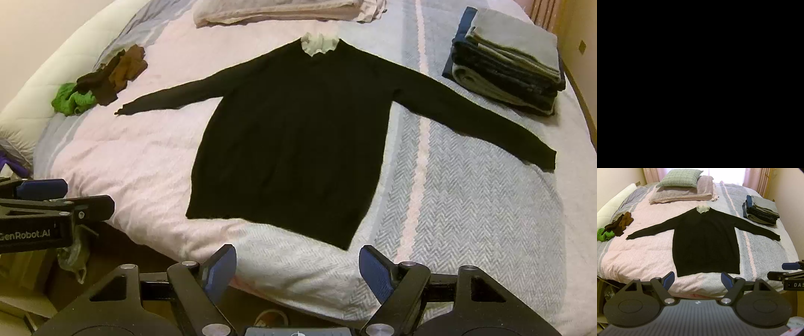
Query: Am I right that the sweater at (705, 244) is closer to the camera than the spot at (753, 194), or not? (yes/no)
Result: yes
Query: From this vantage point, how far off is the spot at (681, 190)? [cm] Number only.
Result: 85.6
Query: Tell me how far into the scene the spot at (767, 256) sits, measured from the camera. [cm] Number only.
Result: 49.9
Query: Guess how far the spot at (702, 306) is from the lens. [cm] Number only.
Result: 5.7
Query: Could you estimate how far the spot at (661, 243) is from the camera? [cm] Number only.
Result: 60.1
Query: how far away is the spot at (715, 246) from the camera in this shot
[cm] Number only.
Result: 56.7
